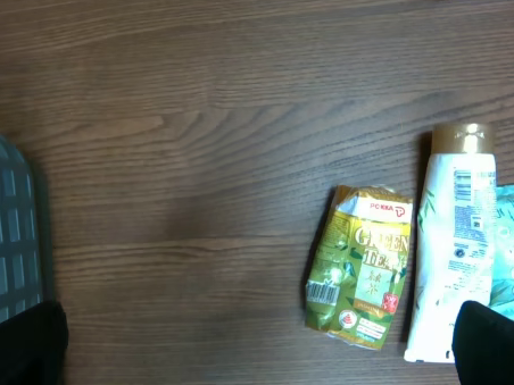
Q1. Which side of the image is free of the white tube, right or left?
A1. Left

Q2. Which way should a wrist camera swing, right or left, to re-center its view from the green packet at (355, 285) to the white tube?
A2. Right

